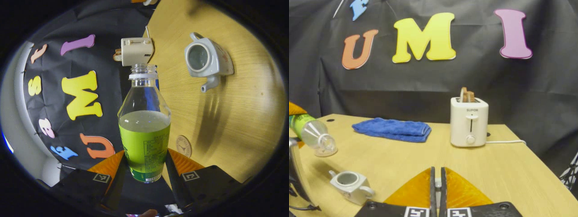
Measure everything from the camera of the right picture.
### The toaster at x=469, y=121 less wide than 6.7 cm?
No.

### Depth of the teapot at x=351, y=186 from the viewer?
17.0 cm.

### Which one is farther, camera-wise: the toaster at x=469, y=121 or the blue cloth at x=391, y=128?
The blue cloth.

